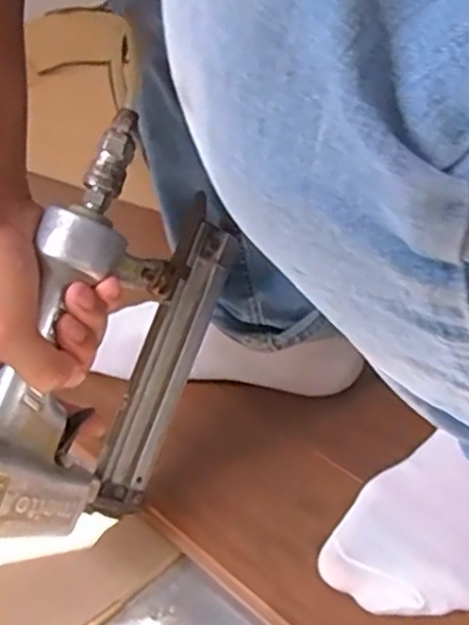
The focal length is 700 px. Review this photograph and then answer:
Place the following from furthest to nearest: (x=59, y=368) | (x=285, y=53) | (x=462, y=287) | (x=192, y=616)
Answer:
(x=192, y=616), (x=59, y=368), (x=462, y=287), (x=285, y=53)

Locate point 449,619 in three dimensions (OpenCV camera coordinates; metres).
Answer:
(0.131, 0.188, 0.428)

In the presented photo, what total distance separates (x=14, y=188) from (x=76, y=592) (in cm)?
26.4

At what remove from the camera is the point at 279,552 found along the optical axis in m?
0.457

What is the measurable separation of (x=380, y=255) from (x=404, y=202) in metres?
0.025

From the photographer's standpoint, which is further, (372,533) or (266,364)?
(266,364)

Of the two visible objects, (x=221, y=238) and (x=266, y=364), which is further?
(x=266, y=364)

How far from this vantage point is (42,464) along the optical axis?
0.403 meters

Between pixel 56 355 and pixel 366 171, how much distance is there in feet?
0.881

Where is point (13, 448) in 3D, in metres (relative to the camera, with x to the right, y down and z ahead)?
(-0.126, 0.078, 0.387)

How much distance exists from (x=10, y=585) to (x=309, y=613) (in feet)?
0.662

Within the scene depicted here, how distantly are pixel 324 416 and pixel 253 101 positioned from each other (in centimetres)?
41.8

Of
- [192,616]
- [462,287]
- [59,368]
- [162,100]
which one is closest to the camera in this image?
[462,287]

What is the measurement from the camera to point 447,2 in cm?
14.0

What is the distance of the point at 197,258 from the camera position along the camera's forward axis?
1.559 feet

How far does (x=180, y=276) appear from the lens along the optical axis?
18.57 inches

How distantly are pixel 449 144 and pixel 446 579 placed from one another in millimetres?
345

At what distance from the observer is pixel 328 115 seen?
0.515 ft

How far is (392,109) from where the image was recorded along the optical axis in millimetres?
153

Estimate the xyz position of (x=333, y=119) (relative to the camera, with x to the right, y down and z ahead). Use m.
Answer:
(0.021, -0.041, 0.157)

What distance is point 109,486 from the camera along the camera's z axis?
18.16 inches

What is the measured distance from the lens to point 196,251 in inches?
18.69
